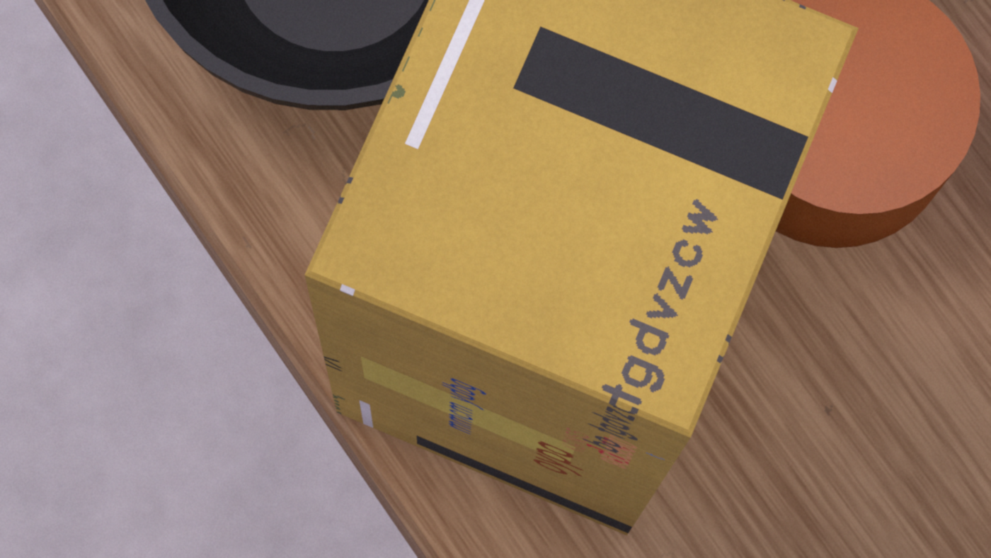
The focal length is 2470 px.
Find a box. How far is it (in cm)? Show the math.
Position in the image: (566, 231)
Endpoints: (371, 129), (752, 285)
Size in pixels = sqrt((752 - 371)^2 + (285 - 129)^2) = 412 px
Real size: about 6.2 cm
Distance from the camera = focal length * real size / size in pixels = 2470 * 6.2 / 412 = 37.2 cm
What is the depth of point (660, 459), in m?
0.393
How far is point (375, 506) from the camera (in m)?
1.263
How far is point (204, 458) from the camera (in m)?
1.267
